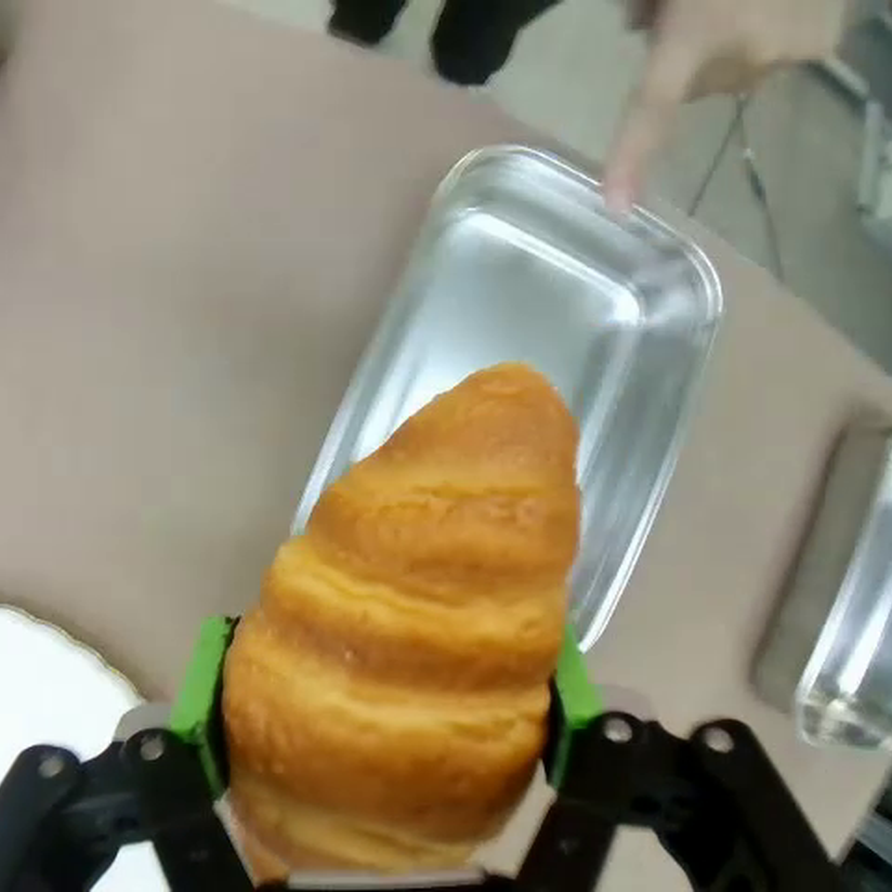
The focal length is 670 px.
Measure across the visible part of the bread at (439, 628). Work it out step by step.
Physical size ~ 5.5 cm
Edge pixels: (260, 600), (557, 647)
Size in the image = sqrt((557 - 260)**2 + (647 - 600)**2) = 301 px
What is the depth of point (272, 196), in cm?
27.7
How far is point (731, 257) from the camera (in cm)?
30.1
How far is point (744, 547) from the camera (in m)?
0.315
